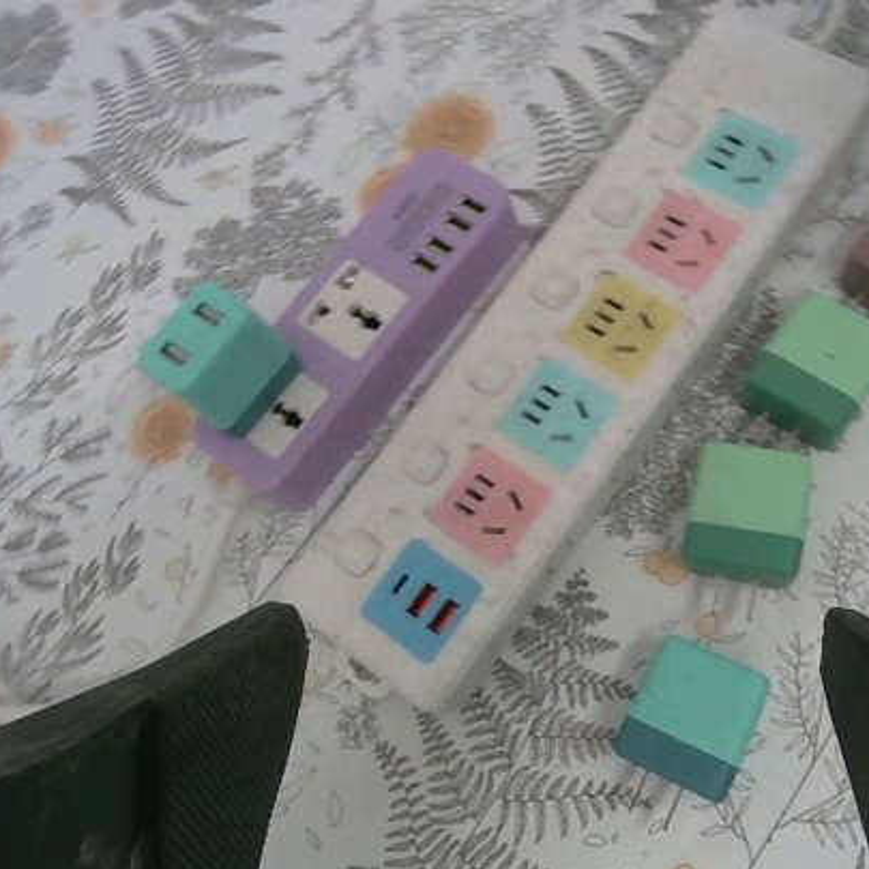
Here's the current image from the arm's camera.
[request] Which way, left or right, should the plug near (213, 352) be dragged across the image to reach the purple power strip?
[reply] right
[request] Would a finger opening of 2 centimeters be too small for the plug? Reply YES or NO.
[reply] YES
